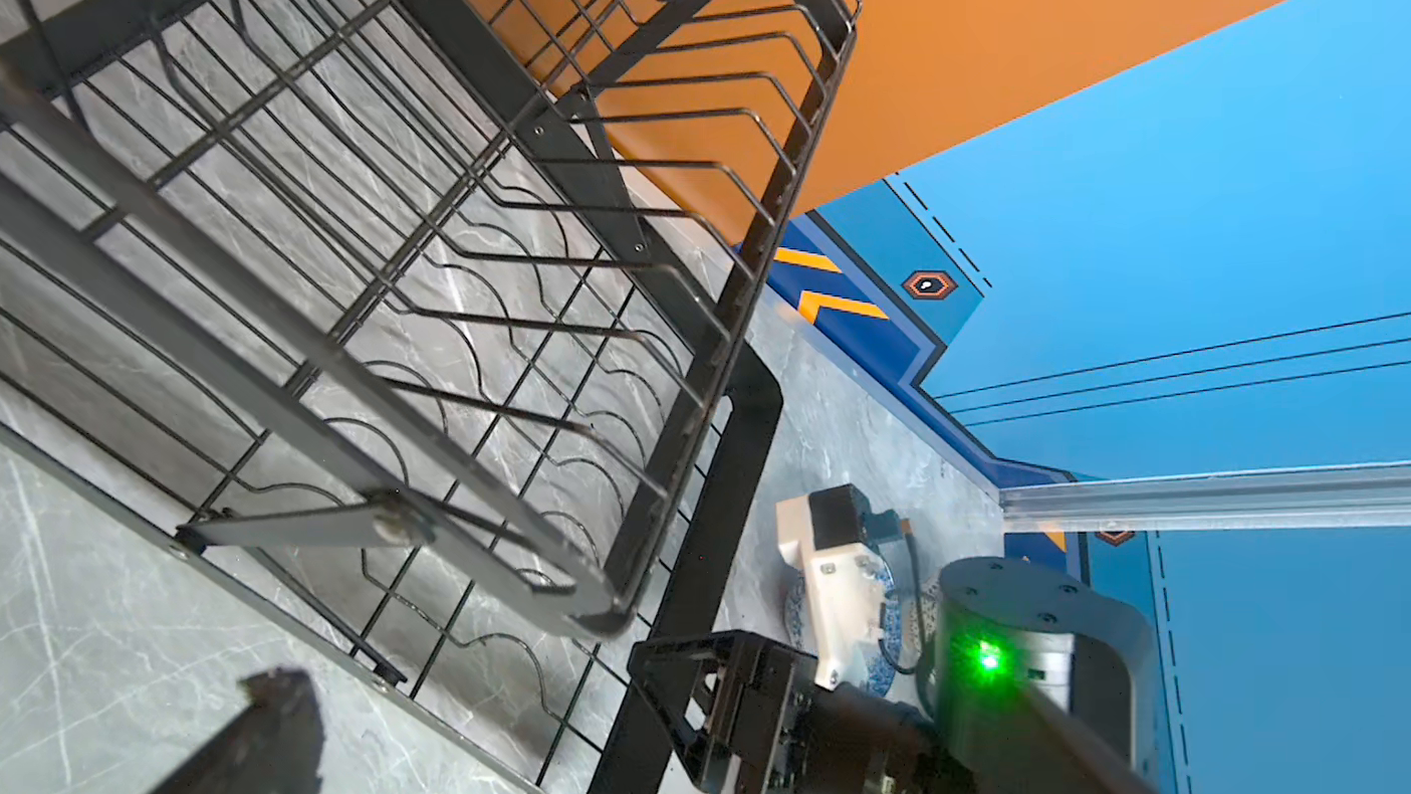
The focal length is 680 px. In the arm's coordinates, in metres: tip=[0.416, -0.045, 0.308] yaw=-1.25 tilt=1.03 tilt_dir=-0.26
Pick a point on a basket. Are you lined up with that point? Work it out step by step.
Basket: at (305, 203)
Spot straight below the gripper: (198, 623)
Error right in the image ≈ 0.014 m
Error up in the image ≈ 0.197 m
Image right, in the arm's axes = (cos(yaw), sin(yaw)) = (cos(-1.25), sin(-1.25)) = (0.315, -0.949)
Image up, in the arm's axes = (-sin(yaw), cos(yaw)) = (0.949, 0.315)
Move = error right × image right + error up × image up = 0.014 × (0.315, -0.949) + 0.197 × (0.949, 0.315) = (0.191, 0.049) m
Target = tip + move = (0.416, -0.045) + (0.191, 0.049) = (0.607, 0.004) m
Length of the move = √(0.191² + 0.049²) = 0.197 m
Lined up (within 0.02 m)? 0.197 ≥ 0.02, so no
